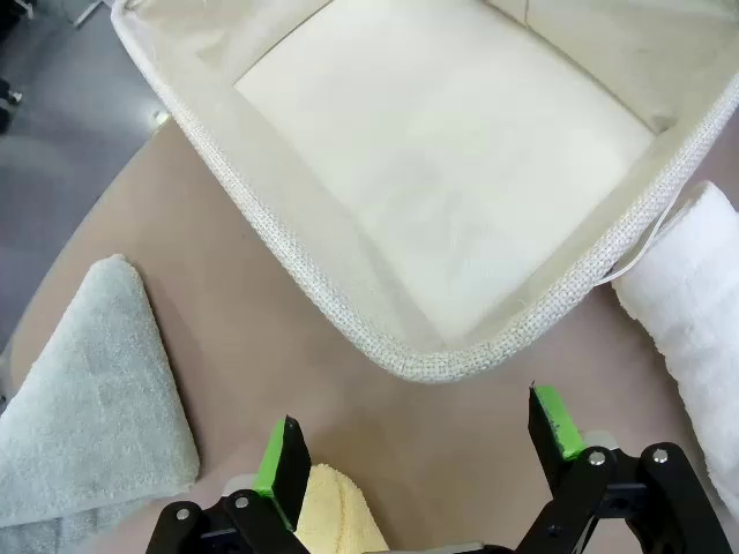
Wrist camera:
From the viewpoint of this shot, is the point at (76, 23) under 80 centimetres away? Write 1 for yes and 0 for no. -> 0
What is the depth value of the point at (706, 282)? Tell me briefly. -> Around 14.4 centimetres.
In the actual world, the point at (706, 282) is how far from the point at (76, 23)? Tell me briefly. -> About 300.6 centimetres, straight-line.
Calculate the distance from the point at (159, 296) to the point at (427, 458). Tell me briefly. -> Roughly 22.3 centimetres in a straight line.
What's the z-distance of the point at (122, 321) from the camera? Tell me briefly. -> Roughly 24.5 centimetres.
